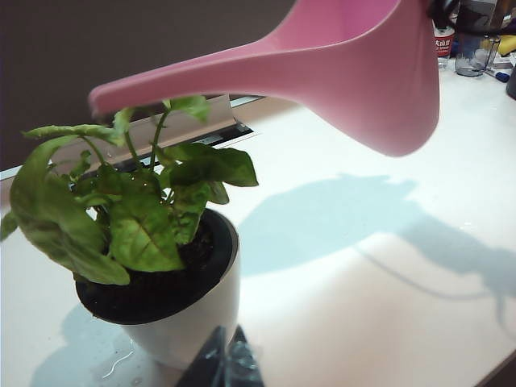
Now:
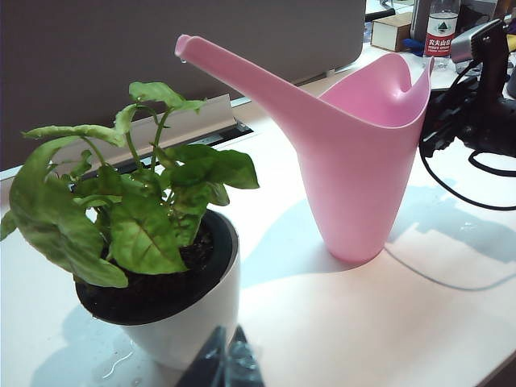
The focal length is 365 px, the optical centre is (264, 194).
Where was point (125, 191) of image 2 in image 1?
[124, 190]
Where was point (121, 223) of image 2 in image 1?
[121, 221]
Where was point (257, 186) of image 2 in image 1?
[256, 184]
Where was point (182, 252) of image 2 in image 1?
[181, 251]
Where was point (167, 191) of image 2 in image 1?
[166, 190]
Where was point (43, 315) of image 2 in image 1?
[44, 315]
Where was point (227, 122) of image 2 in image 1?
[227, 122]
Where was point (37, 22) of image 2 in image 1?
[37, 23]
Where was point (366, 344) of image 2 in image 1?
[366, 344]
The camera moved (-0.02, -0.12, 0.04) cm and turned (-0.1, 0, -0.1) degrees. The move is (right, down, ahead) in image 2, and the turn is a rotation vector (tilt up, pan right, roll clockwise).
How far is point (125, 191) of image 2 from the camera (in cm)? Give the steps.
Match in image 1: (124, 190)
Lens distortion: small
Without the rotation = (124, 190) rotated by (0.1, 0, 0.1) degrees = (124, 189)
Parallax in y = 189 - 191 = -2 px, too small to triangulate
Estimated depth ≈ 24.5 cm
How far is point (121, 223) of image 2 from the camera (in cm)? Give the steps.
Match in image 1: (121, 221)
Lens distortion: small
Without the rotation = (121, 221) rotated by (0.1, 0, 0.1) degrees = (121, 220)
Parallax in y = 220 - 223 = -3 px, too small to triangulate
Estimated depth ≈ 23.0 cm
